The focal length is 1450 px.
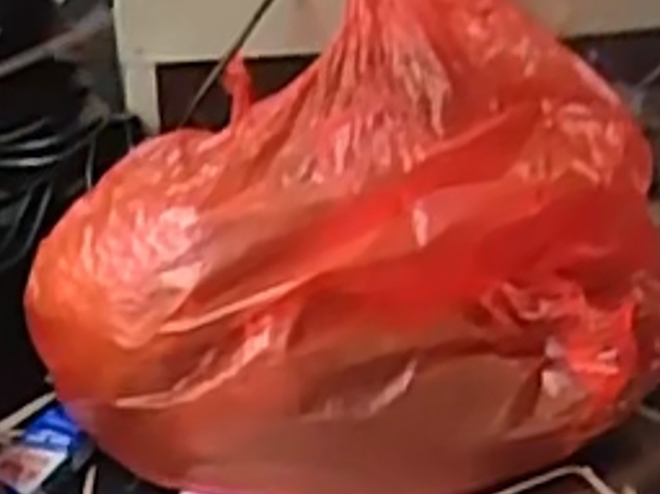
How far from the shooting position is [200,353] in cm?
83.6

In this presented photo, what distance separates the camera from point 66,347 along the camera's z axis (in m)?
0.880

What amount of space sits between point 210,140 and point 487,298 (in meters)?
0.192

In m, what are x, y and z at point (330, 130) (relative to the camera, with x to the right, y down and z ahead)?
(0.000, -0.068, 0.860)

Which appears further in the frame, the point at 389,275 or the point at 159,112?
the point at 159,112

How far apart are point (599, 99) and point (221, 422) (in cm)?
30.5

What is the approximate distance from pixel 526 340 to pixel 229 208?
19.6cm

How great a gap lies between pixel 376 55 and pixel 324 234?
4.95 inches

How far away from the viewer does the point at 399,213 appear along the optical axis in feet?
2.795

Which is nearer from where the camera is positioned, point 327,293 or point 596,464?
point 327,293

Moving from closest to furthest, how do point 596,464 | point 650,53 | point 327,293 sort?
point 327,293
point 596,464
point 650,53

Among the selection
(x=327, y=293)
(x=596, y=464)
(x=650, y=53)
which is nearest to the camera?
(x=327, y=293)

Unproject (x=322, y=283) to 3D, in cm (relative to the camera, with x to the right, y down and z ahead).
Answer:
(-0.4, 2.1, 83.5)

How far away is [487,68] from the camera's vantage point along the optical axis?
0.898 m

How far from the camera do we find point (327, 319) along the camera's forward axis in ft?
2.735

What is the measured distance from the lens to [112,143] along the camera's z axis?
0.964 meters

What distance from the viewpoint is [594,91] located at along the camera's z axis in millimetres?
900

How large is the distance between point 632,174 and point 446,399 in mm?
188

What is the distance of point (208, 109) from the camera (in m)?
0.953

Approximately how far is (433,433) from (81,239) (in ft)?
0.783

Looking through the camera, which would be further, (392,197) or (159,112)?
(159,112)

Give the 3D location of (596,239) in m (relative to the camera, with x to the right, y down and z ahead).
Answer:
(0.167, -0.005, 0.916)

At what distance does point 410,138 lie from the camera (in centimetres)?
85.7
